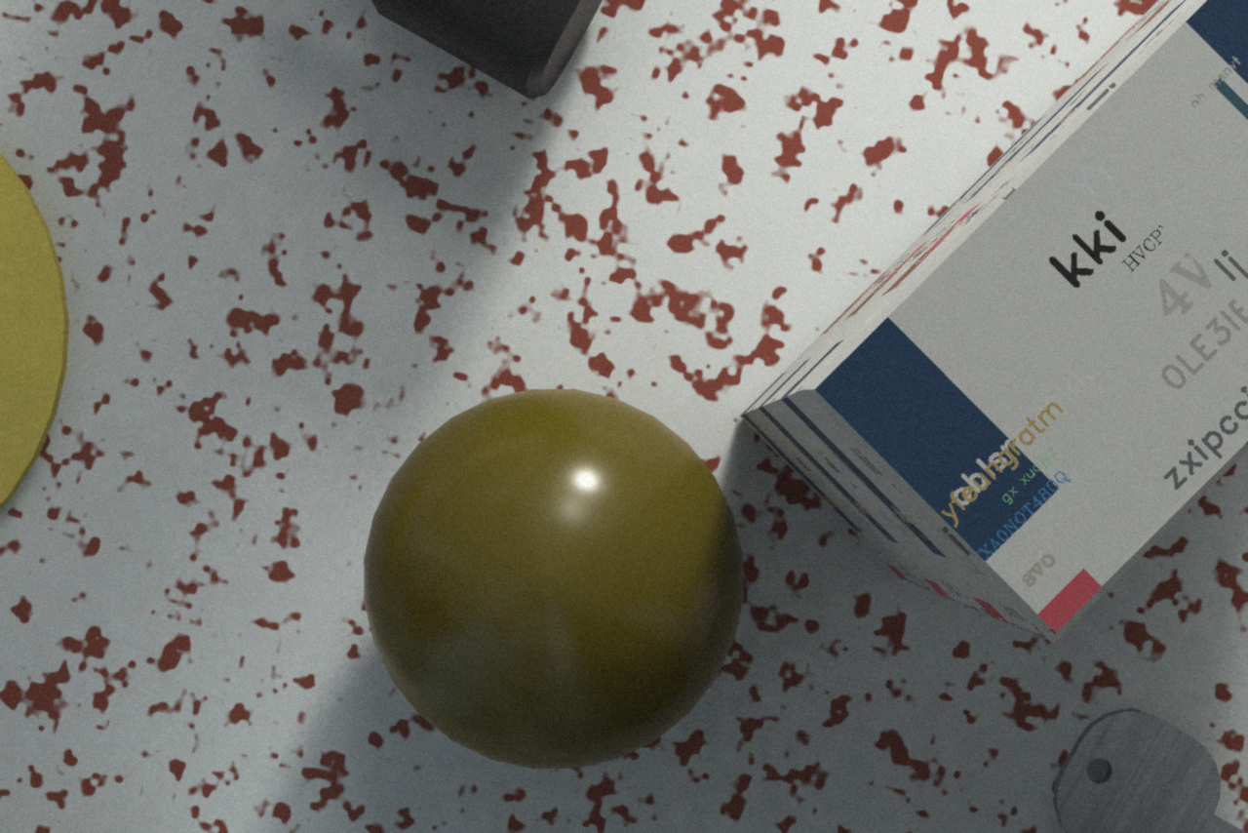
Q1. depth from camera for the ball at (553, 578)
A1. approximately 39.1 cm

Q2. Tell me the distance between pixel (1192, 150) and pixel (804, 148).
A2. approximately 16.4 cm

Q3. For this image, determine the depth of pixel (110, 129).
A3. approximately 44.9 cm

Q4. I want to know how far pixel (470, 167) is from the camera.
A4. approximately 44.8 cm

Q5. State how much farther from the camera pixel (606, 272) is than pixel (1083, 501).
A5. approximately 16.1 cm

Q6. 20 cm: is pixel (1192, 150) farther than that from the camera?
A6. yes

